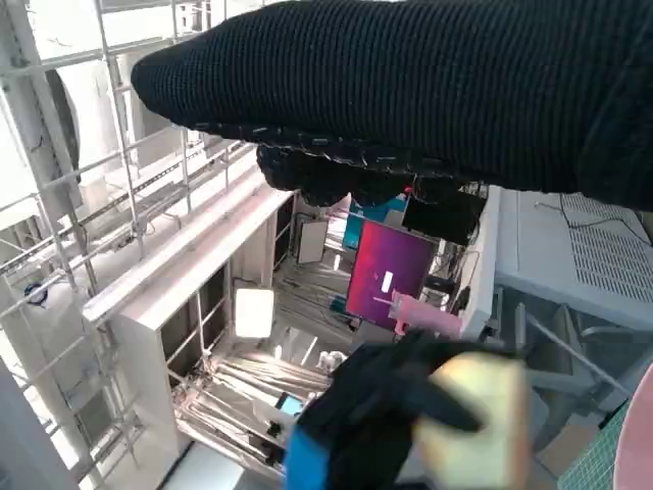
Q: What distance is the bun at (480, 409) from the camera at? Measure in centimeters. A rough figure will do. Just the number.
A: 18
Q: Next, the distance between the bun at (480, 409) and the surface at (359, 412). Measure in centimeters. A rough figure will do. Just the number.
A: 5
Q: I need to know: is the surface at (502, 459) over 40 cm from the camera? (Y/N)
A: N.
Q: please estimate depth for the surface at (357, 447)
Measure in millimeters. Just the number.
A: 196
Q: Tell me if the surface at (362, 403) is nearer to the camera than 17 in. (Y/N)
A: Y.
